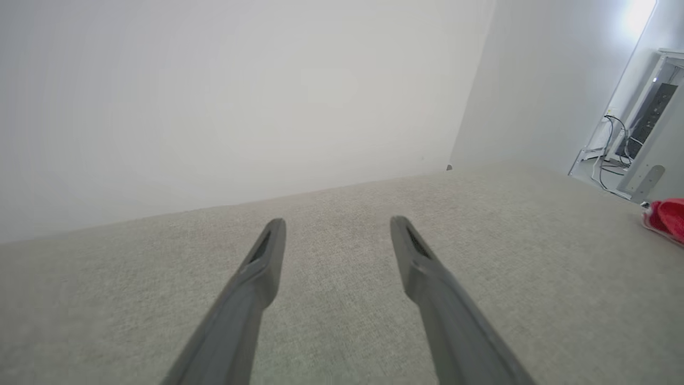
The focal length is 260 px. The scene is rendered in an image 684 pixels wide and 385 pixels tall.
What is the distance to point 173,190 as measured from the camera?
404mm

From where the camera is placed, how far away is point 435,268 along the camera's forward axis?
0.076 metres

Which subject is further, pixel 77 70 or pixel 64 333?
pixel 77 70

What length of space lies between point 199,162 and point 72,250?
207 millimetres

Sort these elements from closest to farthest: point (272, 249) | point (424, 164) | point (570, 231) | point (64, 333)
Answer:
point (272, 249)
point (64, 333)
point (570, 231)
point (424, 164)

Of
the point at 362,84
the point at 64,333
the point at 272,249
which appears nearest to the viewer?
the point at 272,249

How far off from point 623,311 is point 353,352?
0.223 meters

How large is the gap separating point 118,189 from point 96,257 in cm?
19.3

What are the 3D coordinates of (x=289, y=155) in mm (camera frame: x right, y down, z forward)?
(-94, -48, 480)

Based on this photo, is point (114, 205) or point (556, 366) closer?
point (556, 366)

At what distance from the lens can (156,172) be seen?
383 millimetres

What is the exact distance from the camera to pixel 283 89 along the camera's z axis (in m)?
0.422

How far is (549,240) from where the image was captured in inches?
10.72

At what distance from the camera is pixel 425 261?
7.9cm

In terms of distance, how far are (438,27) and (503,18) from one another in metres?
0.208

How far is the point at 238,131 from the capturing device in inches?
16.46

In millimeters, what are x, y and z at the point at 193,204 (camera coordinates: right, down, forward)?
(-238, 36, 426)

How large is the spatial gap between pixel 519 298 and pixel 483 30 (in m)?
0.593

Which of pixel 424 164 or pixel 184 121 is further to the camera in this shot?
pixel 424 164

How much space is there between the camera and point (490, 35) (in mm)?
597

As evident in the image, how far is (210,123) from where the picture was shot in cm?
39.3

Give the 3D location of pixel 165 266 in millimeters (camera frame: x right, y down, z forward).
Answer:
(-143, 69, 212)

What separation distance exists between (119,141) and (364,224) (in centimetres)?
34.1
